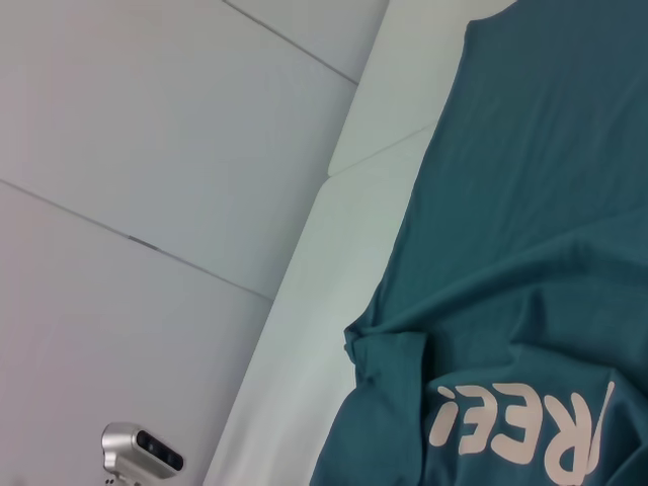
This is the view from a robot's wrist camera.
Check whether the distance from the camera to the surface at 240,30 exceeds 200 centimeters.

no

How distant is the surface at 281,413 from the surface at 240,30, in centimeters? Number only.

60.9

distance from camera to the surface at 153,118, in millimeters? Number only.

930

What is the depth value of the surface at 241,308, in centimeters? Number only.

97.3

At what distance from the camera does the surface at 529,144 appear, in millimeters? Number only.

499

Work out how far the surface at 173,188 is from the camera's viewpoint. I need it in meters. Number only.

0.938

